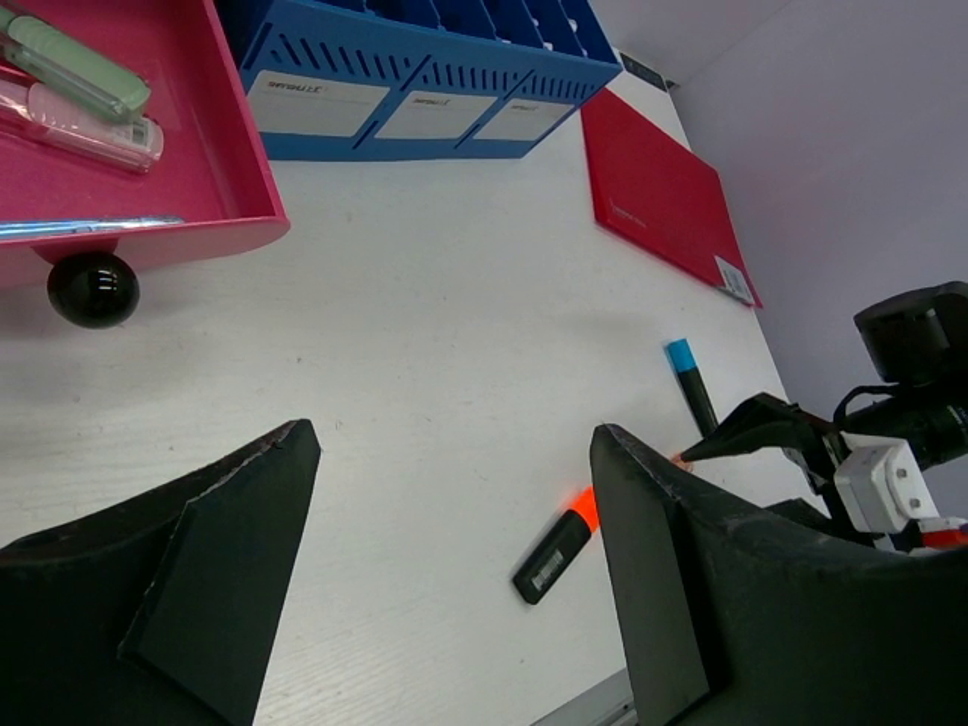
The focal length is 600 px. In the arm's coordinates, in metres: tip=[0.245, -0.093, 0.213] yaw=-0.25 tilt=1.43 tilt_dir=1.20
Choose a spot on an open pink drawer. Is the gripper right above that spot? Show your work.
Open pink drawer: pixel (229, 168)
Where the gripper would land: (208, 557)
Error right in the image ≈ -0.049 m, ignoring height (the point only appears right of the landing spot because of the viewpoint)
Error up in the image ≈ 0.165 m
Image right, in the arm's axes = (cos(yaw), sin(yaw)) = (cos(-0.25), sin(-0.25)) = (0.969, -0.247)
Image up, in the arm's axes = (-sin(yaw), cos(yaw)) = (0.247, 0.969)
Move = error right × image right + error up × image up = -0.049 × (0.969, -0.247) + 0.165 × (0.247, 0.969) = (-0.007, 0.172) m
Target = tip + move = (0.245, -0.093) + (-0.007, 0.172) = (0.238, 0.079) m
Distance to move = √((-0.007)² + 0.172²) = 0.172 m
Lined up (within 0.02 m)? 0.172 ≥ 0.02, so no
